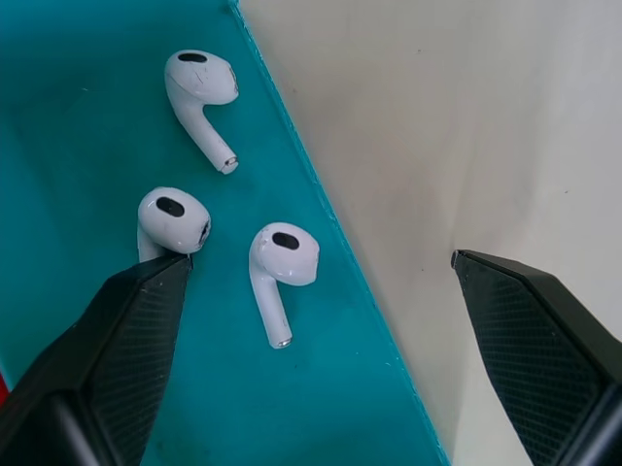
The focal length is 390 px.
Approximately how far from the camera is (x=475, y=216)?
12.5 centimetres

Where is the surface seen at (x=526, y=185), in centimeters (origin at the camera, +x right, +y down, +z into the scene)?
(7.4, -1.5, 12.6)

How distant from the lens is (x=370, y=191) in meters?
0.126

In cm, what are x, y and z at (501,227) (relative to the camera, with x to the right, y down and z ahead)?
(6.5, -0.1, 12.5)

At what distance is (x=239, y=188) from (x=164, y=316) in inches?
2.03

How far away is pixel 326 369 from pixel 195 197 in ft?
0.222

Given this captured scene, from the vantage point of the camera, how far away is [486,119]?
5.07 inches

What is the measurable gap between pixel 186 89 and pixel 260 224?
45 millimetres

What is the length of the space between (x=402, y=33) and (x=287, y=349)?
0.375 feet

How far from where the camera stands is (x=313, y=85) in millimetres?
131

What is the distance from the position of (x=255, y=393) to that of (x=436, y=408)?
0.058 meters

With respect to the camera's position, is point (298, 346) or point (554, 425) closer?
point (554, 425)

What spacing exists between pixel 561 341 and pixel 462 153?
80mm

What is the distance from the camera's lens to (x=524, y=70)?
0.426 ft

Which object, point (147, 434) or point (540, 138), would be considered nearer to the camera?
point (147, 434)

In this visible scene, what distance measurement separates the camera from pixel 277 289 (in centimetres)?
11.6

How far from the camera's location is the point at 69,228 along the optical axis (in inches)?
4.61

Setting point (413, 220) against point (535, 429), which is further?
point (413, 220)

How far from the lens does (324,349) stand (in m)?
0.120

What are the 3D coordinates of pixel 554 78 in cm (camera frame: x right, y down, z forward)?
(8.6, -5.3, 13.0)

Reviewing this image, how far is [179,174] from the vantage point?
0.119 meters
